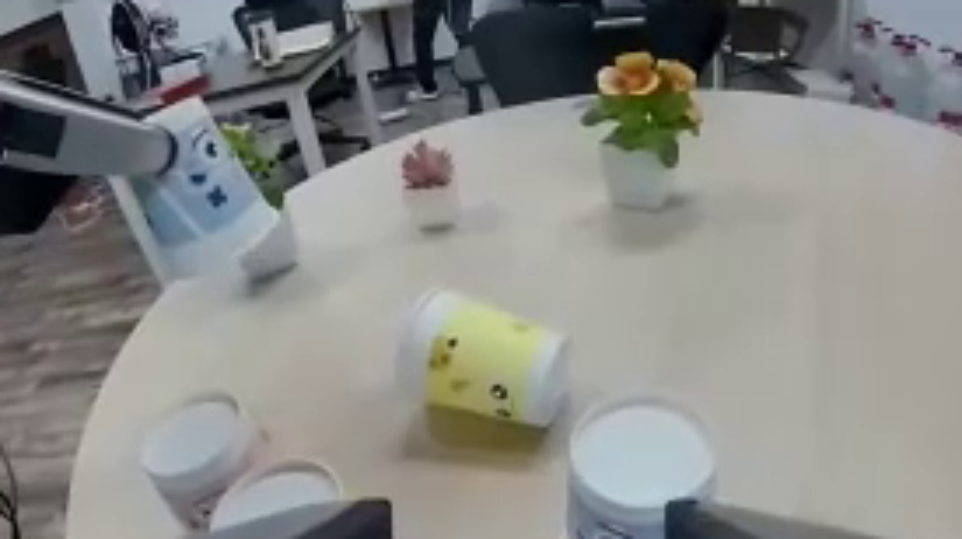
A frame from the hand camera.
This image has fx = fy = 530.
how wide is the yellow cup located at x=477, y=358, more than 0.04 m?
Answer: yes
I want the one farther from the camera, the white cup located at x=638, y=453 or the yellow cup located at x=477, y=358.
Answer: The yellow cup.
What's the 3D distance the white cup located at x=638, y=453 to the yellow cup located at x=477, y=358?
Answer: Around 11.7 cm, point to point.
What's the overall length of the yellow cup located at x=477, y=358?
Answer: Approximately 9.0 cm.
